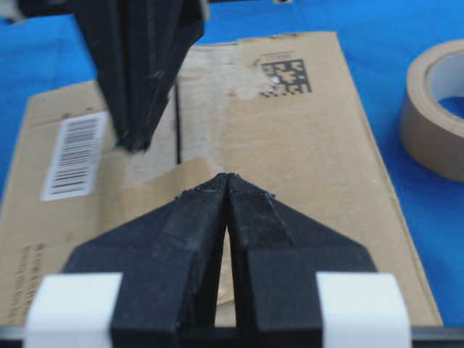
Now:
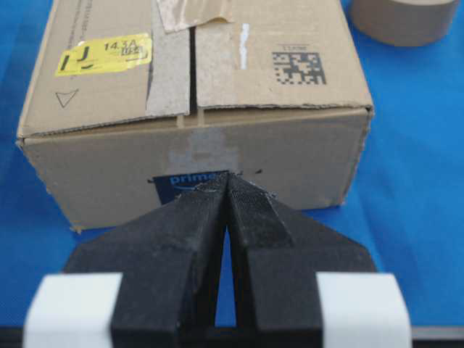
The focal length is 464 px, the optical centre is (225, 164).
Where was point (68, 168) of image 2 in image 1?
out of view
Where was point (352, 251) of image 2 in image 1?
on the gripper
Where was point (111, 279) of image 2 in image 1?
on the gripper
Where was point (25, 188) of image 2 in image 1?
out of view
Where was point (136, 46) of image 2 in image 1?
out of view
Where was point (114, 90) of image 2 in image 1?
out of view
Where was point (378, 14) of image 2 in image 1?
[450, 156]
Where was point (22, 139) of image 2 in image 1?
out of view
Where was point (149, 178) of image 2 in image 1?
out of view
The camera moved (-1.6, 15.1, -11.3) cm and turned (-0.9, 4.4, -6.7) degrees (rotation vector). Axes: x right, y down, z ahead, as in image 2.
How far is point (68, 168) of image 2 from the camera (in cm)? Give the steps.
In image 1: out of view, so can't triangulate
Depth ≈ 27.7 cm
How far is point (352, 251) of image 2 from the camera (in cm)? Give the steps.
In image 1: it moves with the camera, so can't triangulate
Depth ≈ 7.4 cm
